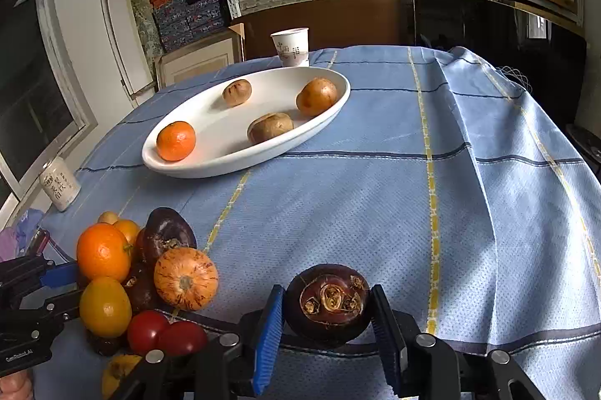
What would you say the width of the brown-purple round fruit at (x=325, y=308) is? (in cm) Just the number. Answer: 4.1
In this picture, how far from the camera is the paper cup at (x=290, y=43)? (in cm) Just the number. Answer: 38.6
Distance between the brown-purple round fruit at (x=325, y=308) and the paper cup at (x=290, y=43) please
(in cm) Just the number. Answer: 47.5
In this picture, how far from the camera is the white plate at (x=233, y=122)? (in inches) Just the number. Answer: 11.7
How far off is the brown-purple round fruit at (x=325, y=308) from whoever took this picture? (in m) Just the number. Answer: 0.106
